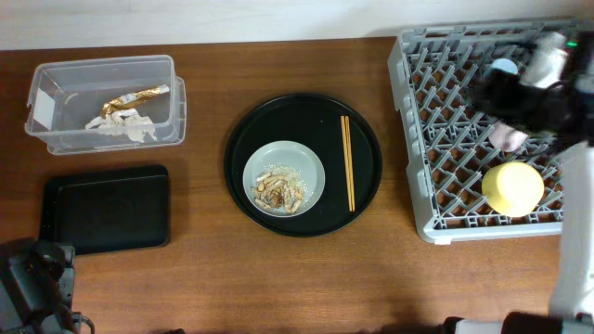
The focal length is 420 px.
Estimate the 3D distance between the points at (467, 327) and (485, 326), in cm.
6.3
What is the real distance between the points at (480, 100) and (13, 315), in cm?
62.1
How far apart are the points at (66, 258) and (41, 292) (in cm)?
13.2
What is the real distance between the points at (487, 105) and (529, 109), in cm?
5.8
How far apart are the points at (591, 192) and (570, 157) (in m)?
0.05
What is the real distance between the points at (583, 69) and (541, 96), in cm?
7.8
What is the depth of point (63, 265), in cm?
46.2
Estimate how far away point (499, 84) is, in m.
0.61
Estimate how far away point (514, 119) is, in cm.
60.9
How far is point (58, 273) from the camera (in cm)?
45.7
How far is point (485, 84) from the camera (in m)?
0.62
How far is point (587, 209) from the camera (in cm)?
42.8
